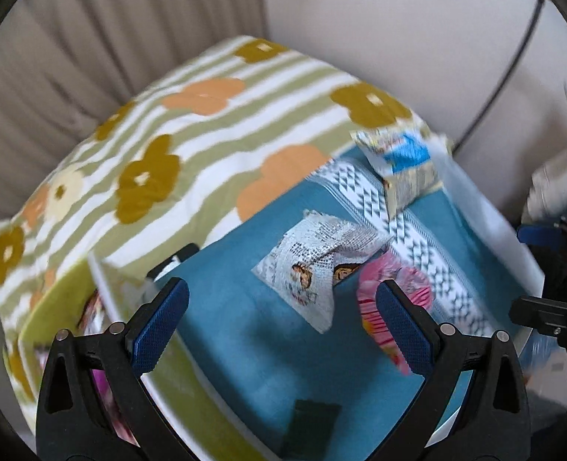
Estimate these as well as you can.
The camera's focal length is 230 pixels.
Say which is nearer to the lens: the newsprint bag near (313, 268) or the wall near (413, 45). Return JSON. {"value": "newsprint bag"}
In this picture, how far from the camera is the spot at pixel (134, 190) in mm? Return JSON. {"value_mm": 563}
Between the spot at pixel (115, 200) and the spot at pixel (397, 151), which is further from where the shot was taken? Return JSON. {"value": "spot at pixel (115, 200)"}
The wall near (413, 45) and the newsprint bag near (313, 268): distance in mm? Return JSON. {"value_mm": 848}
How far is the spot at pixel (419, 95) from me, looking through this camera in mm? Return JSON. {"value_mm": 641}
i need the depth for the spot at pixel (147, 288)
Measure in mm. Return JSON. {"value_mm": 266}
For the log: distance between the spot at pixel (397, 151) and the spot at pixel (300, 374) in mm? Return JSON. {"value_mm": 294}
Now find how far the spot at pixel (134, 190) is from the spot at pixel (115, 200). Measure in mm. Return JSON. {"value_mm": 91}
